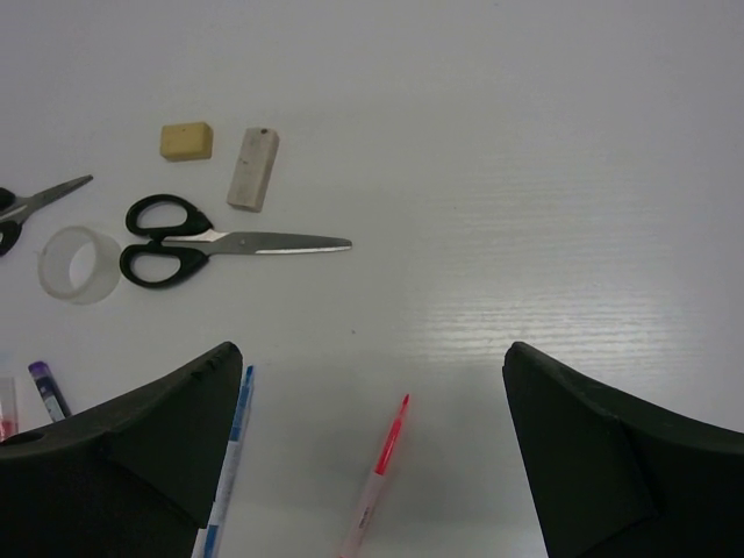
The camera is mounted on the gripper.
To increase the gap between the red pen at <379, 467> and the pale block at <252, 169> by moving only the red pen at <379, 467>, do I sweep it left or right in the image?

right

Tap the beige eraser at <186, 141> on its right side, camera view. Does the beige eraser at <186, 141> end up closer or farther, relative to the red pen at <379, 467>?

farther

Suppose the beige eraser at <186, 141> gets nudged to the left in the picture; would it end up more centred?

no

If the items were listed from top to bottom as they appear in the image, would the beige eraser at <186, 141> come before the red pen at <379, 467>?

yes

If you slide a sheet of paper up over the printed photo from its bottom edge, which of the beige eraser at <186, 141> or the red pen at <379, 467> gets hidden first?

the red pen

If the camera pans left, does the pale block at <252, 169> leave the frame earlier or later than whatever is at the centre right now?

later

